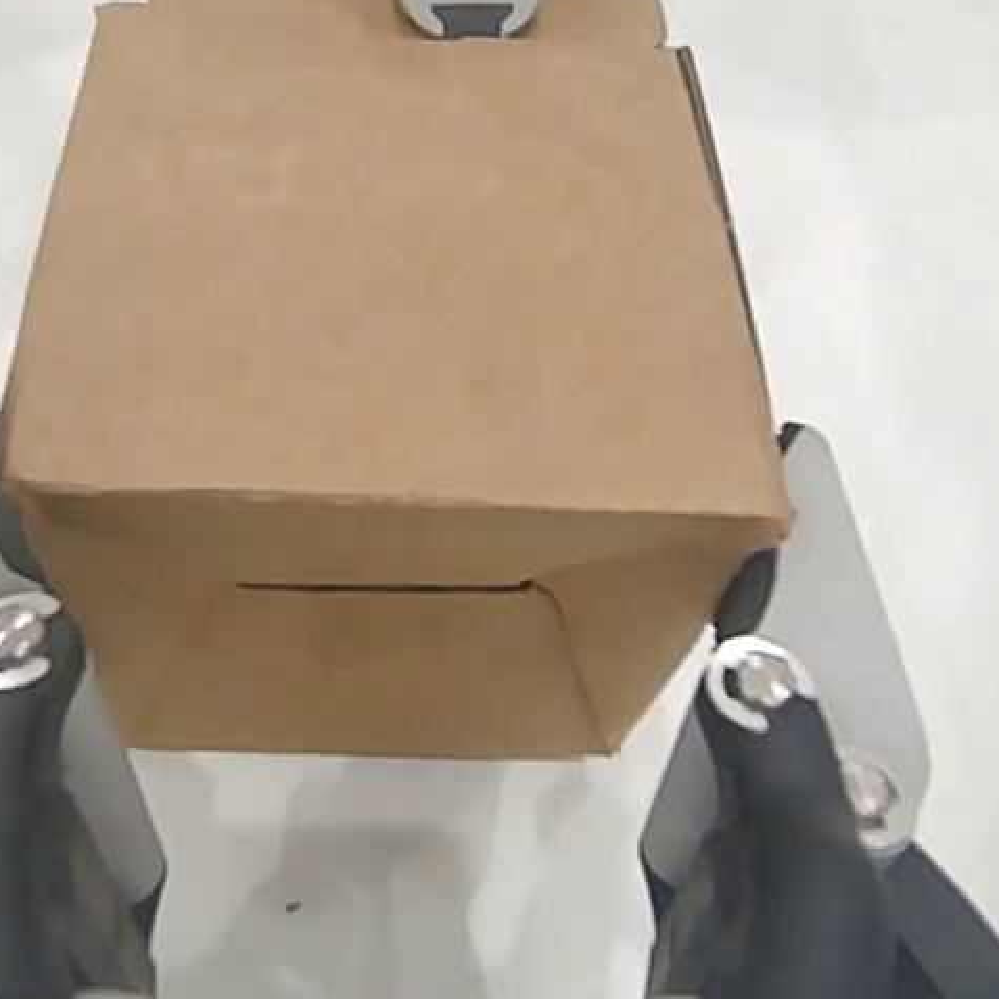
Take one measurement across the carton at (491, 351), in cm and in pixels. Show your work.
Physical span ≈ 7.9 cm
Endpoints: (20, 339), (761, 359)
Span in the image = √((761 - 20)² + (359 - 339)²) = 741 px
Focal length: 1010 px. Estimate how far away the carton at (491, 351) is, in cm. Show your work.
Depth = focal length × physical span / span in the image = 1010 × 7.9 / 741 = 10.8 cm
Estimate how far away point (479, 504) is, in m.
0.095
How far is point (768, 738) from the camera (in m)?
0.082
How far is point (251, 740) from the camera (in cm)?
15.6
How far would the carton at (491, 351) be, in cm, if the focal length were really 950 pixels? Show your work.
Depth = focal length × physical span / span in the image = 950 × 7.9 / 741 = 10.1 cm
